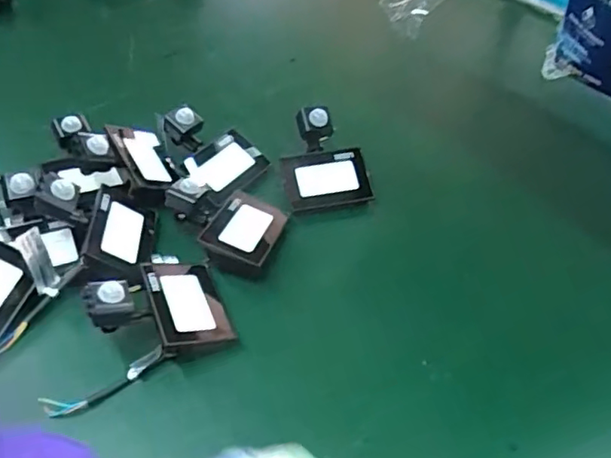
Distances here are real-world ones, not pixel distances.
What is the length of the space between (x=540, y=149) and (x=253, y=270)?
0.54 m

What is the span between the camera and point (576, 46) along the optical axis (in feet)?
1.46

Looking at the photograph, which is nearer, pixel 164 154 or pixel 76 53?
pixel 164 154

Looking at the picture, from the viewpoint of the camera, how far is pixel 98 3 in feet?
3.62

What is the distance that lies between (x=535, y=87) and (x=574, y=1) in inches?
23.82

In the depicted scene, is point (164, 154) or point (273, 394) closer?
point (273, 394)

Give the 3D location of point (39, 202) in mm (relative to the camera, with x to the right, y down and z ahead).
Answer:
(-268, -27, 585)

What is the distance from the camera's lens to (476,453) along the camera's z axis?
26.71 inches

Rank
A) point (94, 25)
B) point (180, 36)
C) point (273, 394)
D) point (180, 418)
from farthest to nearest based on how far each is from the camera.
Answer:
point (94, 25) > point (180, 36) > point (273, 394) > point (180, 418)

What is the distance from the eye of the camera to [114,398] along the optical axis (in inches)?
21.55

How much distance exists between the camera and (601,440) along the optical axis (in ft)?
2.20

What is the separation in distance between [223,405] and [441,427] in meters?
0.25

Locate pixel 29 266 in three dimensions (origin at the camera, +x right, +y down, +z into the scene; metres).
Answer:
(-0.281, 0.038, 0.588)

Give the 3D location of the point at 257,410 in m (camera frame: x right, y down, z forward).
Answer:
(-0.052, 0.196, 0.628)

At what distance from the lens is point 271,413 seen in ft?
2.07

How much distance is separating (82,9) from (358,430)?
3.105 ft

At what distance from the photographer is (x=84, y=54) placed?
1.16 meters

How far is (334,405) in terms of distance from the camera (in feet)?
2.13

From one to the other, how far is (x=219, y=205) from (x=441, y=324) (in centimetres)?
29.5

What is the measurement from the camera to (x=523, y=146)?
3.092ft

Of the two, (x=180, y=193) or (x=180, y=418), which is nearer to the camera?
(x=180, y=418)

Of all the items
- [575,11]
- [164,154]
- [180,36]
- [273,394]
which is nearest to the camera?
[575,11]

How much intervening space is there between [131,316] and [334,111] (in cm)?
52.0
